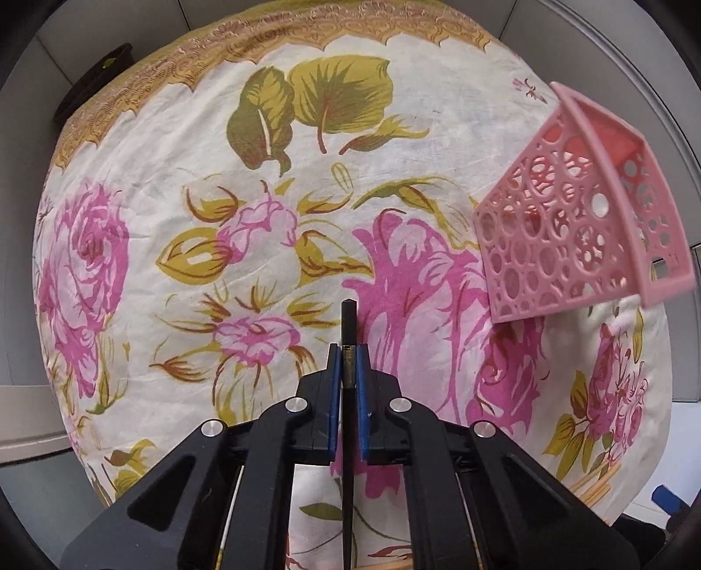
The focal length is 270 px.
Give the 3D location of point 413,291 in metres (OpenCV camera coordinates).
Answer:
(0.032, 0.002, 0.137)

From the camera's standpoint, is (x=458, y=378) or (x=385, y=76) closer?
(x=458, y=378)

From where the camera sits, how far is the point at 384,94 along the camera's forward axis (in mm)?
162

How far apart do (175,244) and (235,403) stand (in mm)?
98

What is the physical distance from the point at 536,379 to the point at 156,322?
0.228 m

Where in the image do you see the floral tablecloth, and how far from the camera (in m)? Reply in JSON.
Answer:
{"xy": [394, 110], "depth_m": 0.159}

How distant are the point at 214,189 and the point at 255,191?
0.029 metres

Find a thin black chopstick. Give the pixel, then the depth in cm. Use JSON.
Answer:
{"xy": [349, 320], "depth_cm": 12.9}

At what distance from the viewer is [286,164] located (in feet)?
0.485

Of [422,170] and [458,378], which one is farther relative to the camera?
[422,170]

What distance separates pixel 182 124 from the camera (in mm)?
150

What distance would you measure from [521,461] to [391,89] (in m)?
0.228

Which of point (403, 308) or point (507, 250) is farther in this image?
point (403, 308)

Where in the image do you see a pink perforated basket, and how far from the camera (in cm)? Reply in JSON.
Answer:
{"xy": [570, 228], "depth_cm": 6.6}

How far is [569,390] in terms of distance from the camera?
0.126 metres

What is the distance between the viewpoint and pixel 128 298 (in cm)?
12.8

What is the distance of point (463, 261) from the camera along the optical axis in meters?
0.141

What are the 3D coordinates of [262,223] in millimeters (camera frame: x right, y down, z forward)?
(-49, -35, 141)

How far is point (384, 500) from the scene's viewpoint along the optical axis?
0.114 meters

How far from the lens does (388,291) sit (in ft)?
0.449
